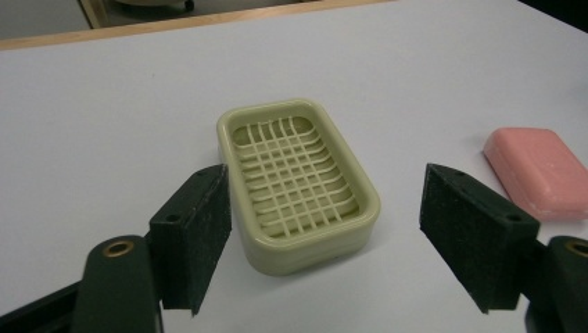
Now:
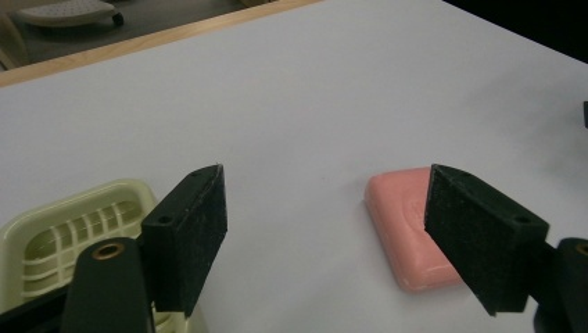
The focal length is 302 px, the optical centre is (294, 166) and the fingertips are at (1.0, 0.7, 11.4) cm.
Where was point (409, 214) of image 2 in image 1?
[534, 158]
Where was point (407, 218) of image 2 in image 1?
[533, 160]
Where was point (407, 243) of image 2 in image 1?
[534, 177]
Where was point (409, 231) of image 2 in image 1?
[536, 169]
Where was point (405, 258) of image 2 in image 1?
[533, 189]
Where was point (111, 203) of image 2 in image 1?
[289, 116]
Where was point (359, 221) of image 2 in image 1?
[479, 165]
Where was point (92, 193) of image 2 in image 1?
[275, 105]
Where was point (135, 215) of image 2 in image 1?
[303, 131]
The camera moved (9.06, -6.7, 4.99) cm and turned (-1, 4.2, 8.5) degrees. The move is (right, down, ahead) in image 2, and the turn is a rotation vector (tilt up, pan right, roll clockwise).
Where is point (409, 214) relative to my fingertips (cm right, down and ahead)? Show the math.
In image 1: (534, 158)
Lens distortion: small
Corrected for the turn = (534, 158) rotated by (1, -4.2, -8.5) degrees = (496, 121)
Shift in y = 121 - 214 = -93 px
Pixels from centre = 121 - 166 = -45 px
Depth = (focal length * move down - pixels from centre * move ahead) / shift = (302 * (-6.7) - (-45) * 4.99) / (-93) = (-2023.4 - (-224.55)) / (-93) = -1798.85 / (-93) = 19.3 cm
Right of the camera = (x - centre x) * depth / focal length = (409 - 294) * 19.3 / 302 = 7.3 cm
Down from the camera = (y - centre y) * depth / focal length = (214 - 166) * 19.3 / 302 = 3.1 cm
From the fingertips = (right, down, depth) - fingertips = (7.3, 3.1, 19.3) - (1.0, 0.7, 11.4) = (6.3, 2.4, 7.9) cm
If I closed now, would that point be between the fingertips? no
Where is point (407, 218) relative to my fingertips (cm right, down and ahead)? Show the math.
In image 1: (533, 160)
Lens distortion: small
Corrected for the turn = (533, 160) rotated by (1, -4.2, -8.5) degrees = (496, 123)
Shift in y = 123 - 218 = -95 px
Pixels from centre = 123 - 166 = -43 px
Depth = (focal length * move down - pixels from centre * move ahead) / shift = (302 * (-6.7) - (-43) * 4.99) / (-95) = (-2023.4 - (-214.57)) / (-95) = -1808.83 / (-95) = 19.0 cm
Right of the camera = (x - centre x) * depth / focal length = (407 - 294) * 19.0 / 302 = 7.1 cm
Down from the camera = (y - centre y) * depth / focal length = (218 - 166) * 19.0 / 302 = 3.3 cm
From the fingertips = (right, down, depth) - fingertips = (7.1, 3.3, 19.0) - (1.0, 0.7, 11.4) = (6.1, 2.6, 7.6) cm
If I closed now, would that point be between the fingertips? no
